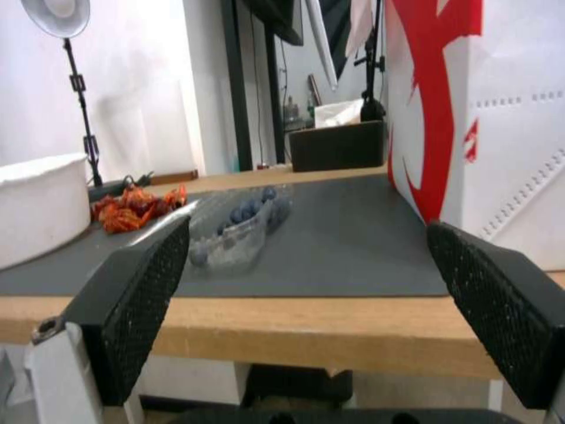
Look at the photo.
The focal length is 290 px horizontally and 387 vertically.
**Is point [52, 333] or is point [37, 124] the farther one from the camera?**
Point [37, 124]

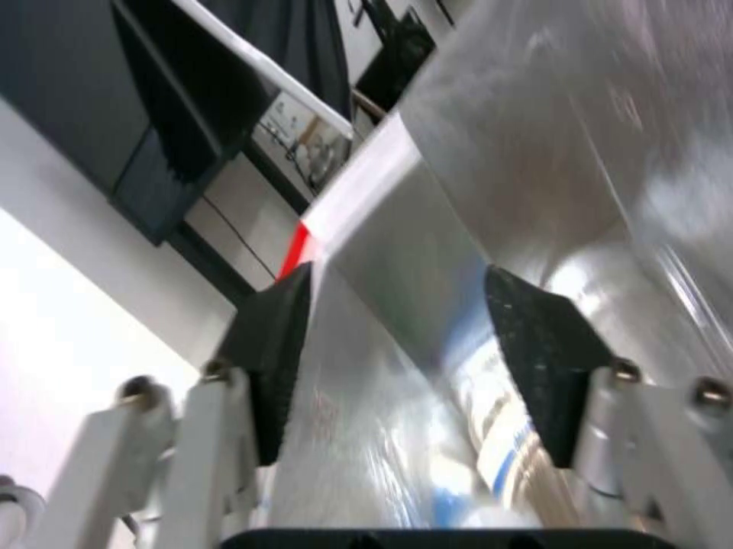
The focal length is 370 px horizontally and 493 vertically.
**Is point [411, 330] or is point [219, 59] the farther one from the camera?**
Point [219, 59]

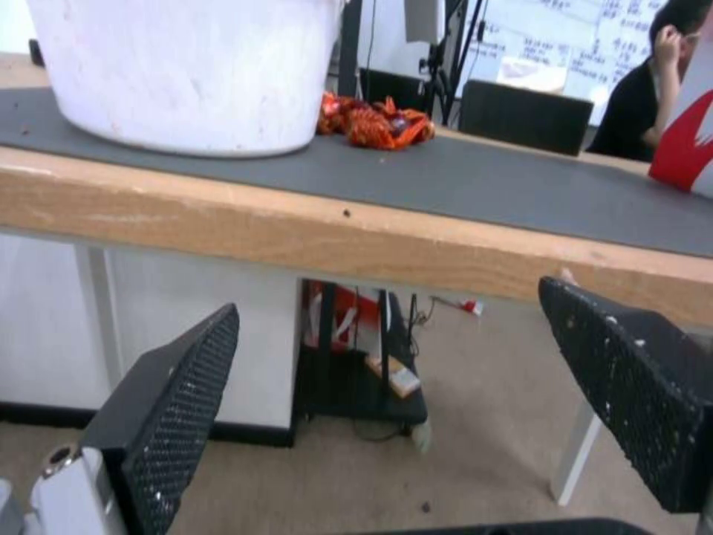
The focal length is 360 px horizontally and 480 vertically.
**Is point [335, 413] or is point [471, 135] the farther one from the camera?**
Point [335, 413]

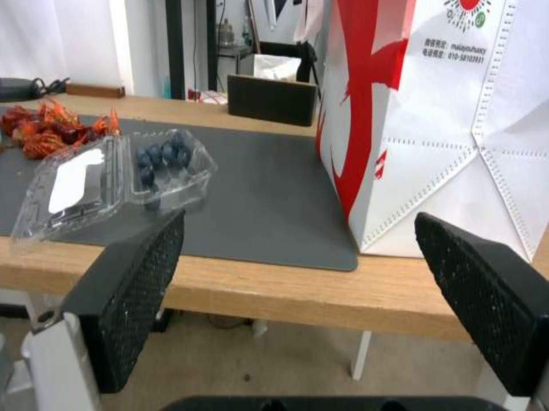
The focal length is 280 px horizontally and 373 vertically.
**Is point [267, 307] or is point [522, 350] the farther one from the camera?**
Point [267, 307]

